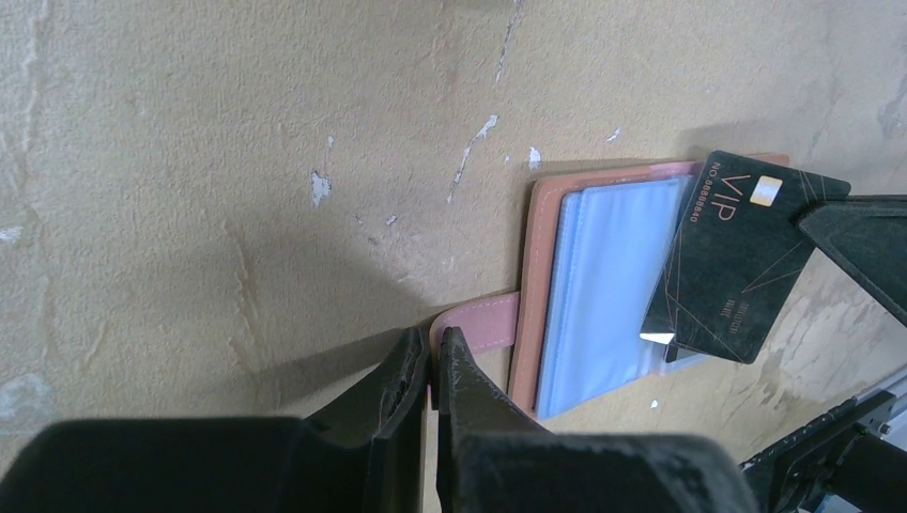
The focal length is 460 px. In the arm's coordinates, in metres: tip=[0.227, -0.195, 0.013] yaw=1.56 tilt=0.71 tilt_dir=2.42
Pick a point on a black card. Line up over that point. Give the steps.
Black card: at (741, 250)
Spot straight below the gripper: (427, 330)
Gap right in the picture ≈ 0.131 m
Gap up in the picture ≈ 0.016 m
Picture right, in the arm's axes = (cos(yaw), sin(yaw)) = (cos(1.56), sin(1.56)) = (0.011, 1.000)
Picture up, in the arm's axes = (-sin(yaw), cos(yaw)) = (-1.000, 0.011)
Move = gap right × picture right + gap up × picture up = 0.131 × (0.011, 1.000) + 0.016 × (-1.000, 0.011) = (-0.015, 0.131) m
New position = tip + move = (0.227, -0.195) + (-0.015, 0.131) = (0.212, -0.064) m
Length of the move = √((-0.015)² + 0.131²) = 0.132 m
Lined up already (within 0.02 m)? 0.132 ≥ 0.02, so no
